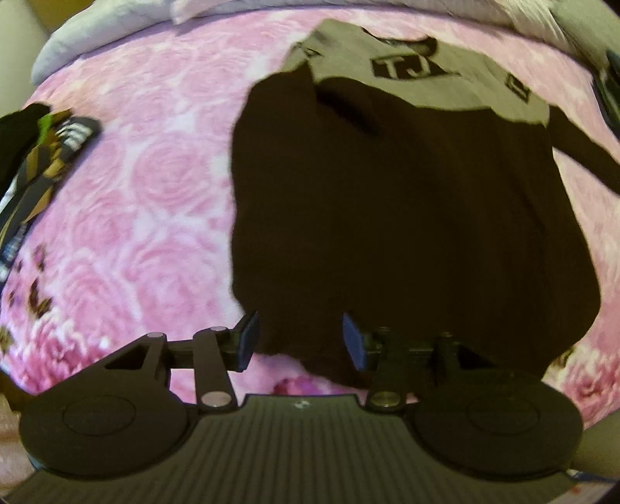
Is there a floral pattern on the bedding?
Yes, the bedding has a floral pattern.
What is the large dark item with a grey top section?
It is a long-sleeved top, like a sweater or sweatshirt.
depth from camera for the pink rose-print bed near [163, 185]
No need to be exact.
32 cm.
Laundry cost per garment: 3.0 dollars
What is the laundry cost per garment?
The laundry cost is 3.0 dollars per garment.
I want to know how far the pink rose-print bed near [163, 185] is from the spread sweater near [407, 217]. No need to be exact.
28 cm.
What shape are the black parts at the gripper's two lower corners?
Round, like discs.
